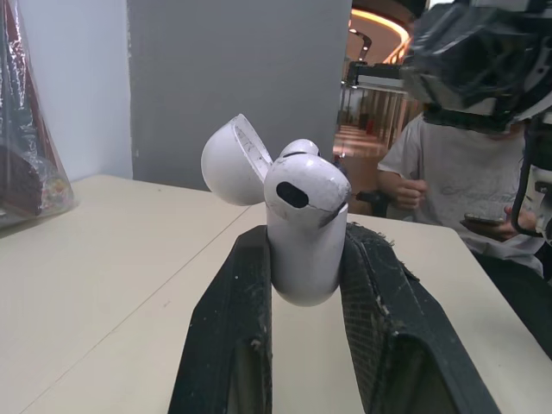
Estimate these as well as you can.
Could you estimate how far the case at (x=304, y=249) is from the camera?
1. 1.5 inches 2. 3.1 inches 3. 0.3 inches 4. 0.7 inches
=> 2.
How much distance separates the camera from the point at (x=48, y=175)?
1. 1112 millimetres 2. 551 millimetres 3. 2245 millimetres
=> 2.
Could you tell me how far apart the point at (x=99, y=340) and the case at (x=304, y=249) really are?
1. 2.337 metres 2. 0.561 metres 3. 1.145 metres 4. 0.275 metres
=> 4.
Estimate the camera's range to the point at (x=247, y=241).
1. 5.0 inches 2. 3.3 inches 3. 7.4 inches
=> 2.
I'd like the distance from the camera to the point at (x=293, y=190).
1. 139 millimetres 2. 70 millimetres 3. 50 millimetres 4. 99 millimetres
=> 2.
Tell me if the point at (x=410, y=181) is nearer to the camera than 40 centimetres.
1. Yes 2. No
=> 2.
